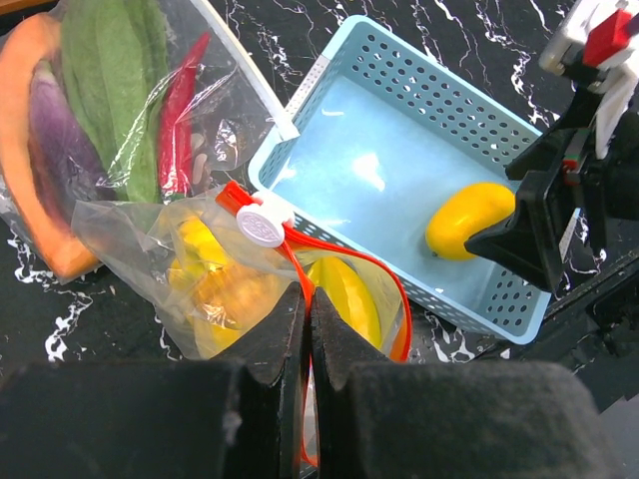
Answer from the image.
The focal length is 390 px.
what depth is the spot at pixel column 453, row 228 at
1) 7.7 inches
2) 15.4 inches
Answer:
2
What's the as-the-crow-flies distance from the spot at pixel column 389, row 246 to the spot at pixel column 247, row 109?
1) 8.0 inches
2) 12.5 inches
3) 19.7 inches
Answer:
1
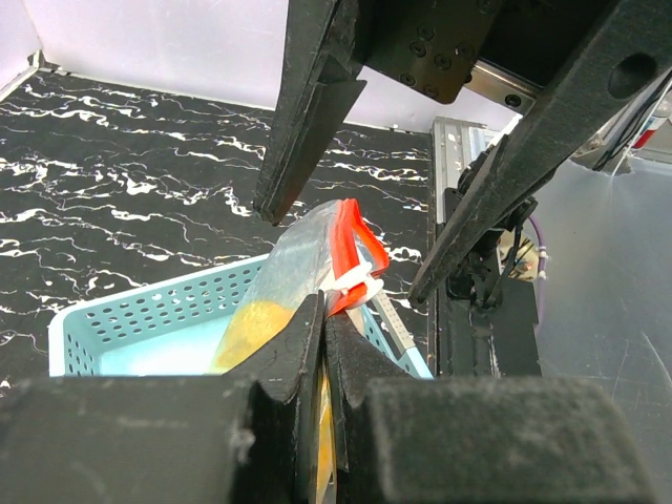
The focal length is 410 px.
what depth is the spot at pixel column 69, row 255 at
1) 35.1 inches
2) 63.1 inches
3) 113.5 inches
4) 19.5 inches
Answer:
4
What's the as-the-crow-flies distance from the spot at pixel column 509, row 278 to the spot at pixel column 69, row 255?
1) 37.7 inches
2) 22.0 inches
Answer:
2
